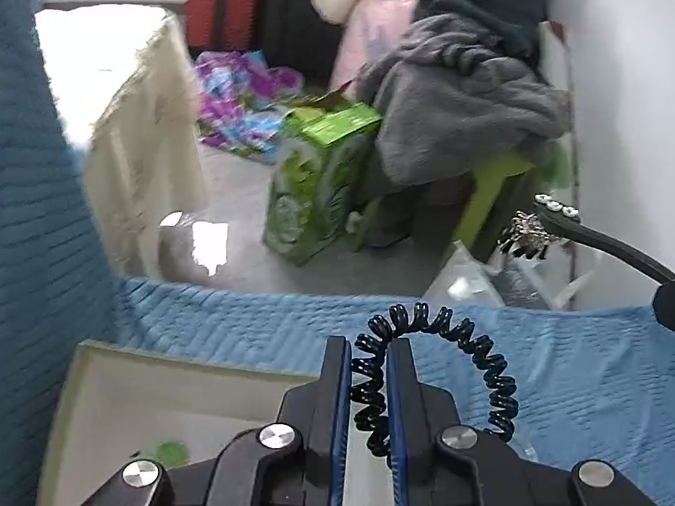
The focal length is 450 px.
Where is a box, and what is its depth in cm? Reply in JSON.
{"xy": [325, 138], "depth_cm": 80.6}
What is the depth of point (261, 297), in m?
0.467
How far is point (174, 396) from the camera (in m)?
0.328
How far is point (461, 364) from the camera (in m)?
0.455
